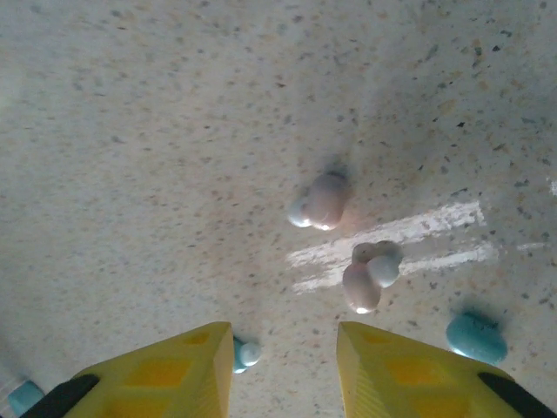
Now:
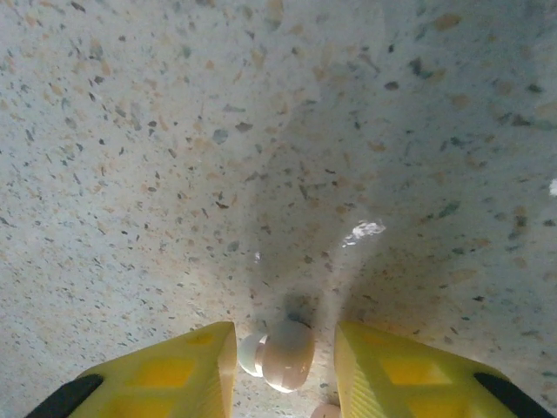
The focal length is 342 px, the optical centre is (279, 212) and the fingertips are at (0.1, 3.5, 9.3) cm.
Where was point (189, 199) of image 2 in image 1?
[258, 85]
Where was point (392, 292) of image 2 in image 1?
[401, 134]
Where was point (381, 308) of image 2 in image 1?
[394, 152]
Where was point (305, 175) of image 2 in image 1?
[337, 47]
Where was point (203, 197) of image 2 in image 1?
[268, 81]
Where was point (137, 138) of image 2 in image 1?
[226, 42]
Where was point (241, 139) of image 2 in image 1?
[296, 28]
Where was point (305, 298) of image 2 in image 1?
[338, 156]
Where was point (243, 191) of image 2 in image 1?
[296, 69]
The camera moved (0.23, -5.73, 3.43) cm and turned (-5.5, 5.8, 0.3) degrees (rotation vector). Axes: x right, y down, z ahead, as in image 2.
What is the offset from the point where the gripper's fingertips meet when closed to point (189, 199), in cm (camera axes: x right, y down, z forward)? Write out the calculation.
Match in image 1: (258, 85)
Lens distortion: small
With the camera's turn undone = (258, 85) rotated by (5.5, -5.8, -0.3) degrees = (220, 45)
Disparity in y = 45 − 199 = -154 px
Pixels from centre = 45 − 212 = -167 px
Depth = (focal length × move down − pixels from centre × move ahead) ÷ disparity = (342 × (-5.73) − (-167) × 3.43) ÷ (-154) = (-1959.66 − (-572.81)) ÷ (-154) = -1386.85 ÷ (-154) = 9.0 cm
Right of the camera = (x − centre x) × depth ÷ focal length = (189 − 279) × 9.0 ÷ 342 = -2.4 cm
Down from the camera = (y − centre y) × depth ÷ focal length = (199 − 212) × 9.0 ÷ 342 = -0.3 cm
From the fingertips = (right, down, depth) − fingertips = (-2.4, -0.3, 9.0) − (0.1, 3.5, 9.3) = (-2.5, -3.8, -0.3) cm
Between the fingers? no
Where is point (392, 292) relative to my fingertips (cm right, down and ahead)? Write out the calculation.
Match in image 1: (401, 134)
Lens distortion: small
With the camera's turn undone = (401, 134) rotated by (5.5, -5.8, -0.3) degrees = (365, 101)
Disparity in y = 101 − 292 = -191 px
Pixels from centre = 101 − 212 = -111 px
Depth = (focal length × move down − pixels from centre × move ahead) ÷ disparity = (342 × (-5.73) − (-111) × 3.43) ÷ (-191) = (-1959.66 − (-380.73)) ÷ (-191) = -1578.93 ÷ (-191) = 8.3 cm
Right of the camera = (x − centre x) × depth ÷ focal length = (392 − 279) × 8.3 ÷ 342 = 2.7 cm
Down from the camera = (y − centre y) × depth ÷ focal length = (292 − 212) × 8.3 ÷ 342 = 1.9 cm
From the fingertips = (right, down, depth) − fingertips = (2.7, 1.9, 8.3) − (0.1, 3.5, 9.3) = (2.6, -1.6, -1.0) cm
Between the fingers? maybe
